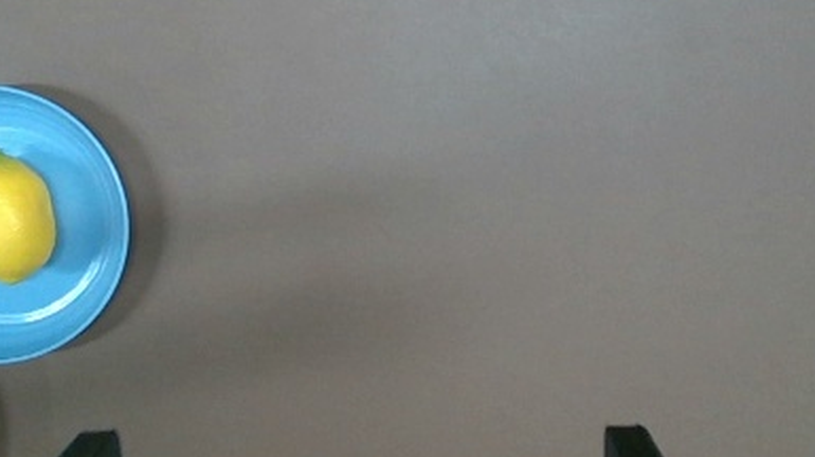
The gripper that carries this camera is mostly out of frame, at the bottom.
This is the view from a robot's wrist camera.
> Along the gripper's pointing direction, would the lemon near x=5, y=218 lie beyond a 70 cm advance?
No.
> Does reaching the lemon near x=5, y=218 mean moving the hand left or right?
left
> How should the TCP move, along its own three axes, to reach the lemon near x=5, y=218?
Left 25.6 cm, then down 3.4 cm, then forward 36.8 cm.
